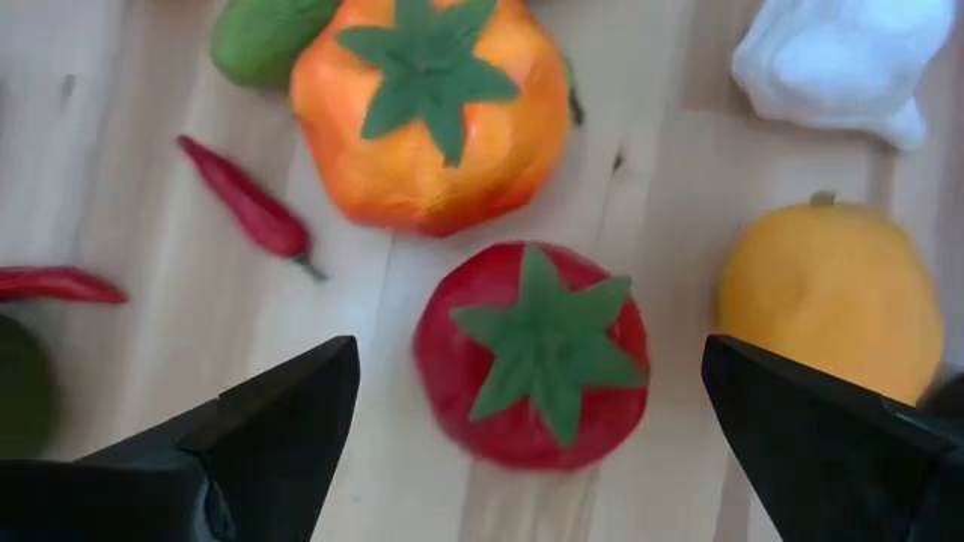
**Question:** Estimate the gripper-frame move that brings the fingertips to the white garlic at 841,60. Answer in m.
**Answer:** Go 0.088 meters to the right, 0.066 meters up and 0.050 meters forward.

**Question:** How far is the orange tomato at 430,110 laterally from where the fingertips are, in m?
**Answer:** Around 0.025 meters to the left.

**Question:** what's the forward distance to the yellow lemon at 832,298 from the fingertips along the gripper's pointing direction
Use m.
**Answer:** 0.021 meters in the pointing direction.

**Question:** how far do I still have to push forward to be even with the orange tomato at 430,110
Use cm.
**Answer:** About 3.4 centimeters, forward only.

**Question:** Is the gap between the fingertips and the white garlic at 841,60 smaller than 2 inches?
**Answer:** No

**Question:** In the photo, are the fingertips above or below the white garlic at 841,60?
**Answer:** In the photo, the fingertips are below the white garlic at 841,60.

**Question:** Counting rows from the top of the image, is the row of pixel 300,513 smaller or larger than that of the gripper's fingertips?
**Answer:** The row number is larger for pixel 300,513.

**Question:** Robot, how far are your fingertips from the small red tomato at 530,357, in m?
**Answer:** I estimate 0.005 meters.

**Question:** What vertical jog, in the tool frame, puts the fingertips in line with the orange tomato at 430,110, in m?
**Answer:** Move 0.053 meters up.

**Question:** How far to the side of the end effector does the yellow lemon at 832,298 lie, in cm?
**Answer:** 8.0 centimeters to the right or so.

